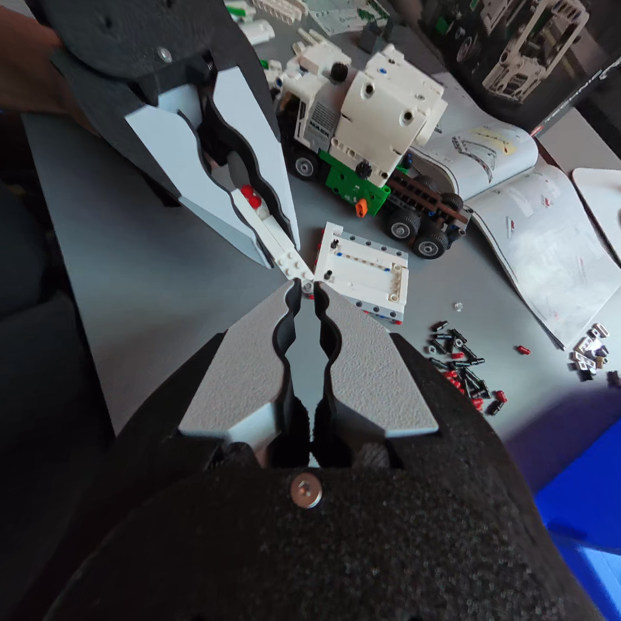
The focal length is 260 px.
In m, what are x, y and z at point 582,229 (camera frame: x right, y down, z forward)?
(0.343, -0.102, 0.328)

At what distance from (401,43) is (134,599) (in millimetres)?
587

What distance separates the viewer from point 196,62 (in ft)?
0.44

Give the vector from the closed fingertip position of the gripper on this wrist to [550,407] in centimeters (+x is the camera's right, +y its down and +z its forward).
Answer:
(22.5, 10.6, 9.1)

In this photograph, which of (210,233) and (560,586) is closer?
(560,586)

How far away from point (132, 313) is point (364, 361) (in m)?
0.18

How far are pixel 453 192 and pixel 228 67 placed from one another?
244 millimetres

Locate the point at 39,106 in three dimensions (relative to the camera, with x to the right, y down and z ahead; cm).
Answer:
(-21.2, -15.9, 20.4)

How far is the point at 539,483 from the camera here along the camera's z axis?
0.22 meters

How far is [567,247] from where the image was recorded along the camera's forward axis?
0.32m

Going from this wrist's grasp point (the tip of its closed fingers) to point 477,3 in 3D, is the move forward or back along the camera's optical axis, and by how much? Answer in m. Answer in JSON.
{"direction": "forward", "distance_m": 0.183}

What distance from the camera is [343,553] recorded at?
0.04 meters

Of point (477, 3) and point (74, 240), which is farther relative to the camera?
point (477, 3)

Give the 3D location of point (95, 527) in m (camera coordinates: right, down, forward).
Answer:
(-0.040, 0.040, 0.048)

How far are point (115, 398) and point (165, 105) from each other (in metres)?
0.18

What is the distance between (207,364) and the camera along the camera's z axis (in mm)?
83

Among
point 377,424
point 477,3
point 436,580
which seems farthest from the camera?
point 477,3

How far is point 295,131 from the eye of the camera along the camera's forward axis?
220 mm

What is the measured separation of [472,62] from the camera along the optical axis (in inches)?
14.37

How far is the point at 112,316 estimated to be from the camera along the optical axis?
184mm

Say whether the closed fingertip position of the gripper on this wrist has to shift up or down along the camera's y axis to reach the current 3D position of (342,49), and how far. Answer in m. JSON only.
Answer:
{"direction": "up", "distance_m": 0.334}

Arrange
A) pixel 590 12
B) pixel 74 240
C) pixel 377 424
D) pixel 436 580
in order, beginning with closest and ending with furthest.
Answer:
1. pixel 436 580
2. pixel 377 424
3. pixel 74 240
4. pixel 590 12

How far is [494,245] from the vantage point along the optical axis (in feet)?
0.91

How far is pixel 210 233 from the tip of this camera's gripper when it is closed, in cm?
12.0

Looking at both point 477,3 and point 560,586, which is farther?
point 477,3

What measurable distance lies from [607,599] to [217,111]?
1.148 feet

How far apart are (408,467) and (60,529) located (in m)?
0.20
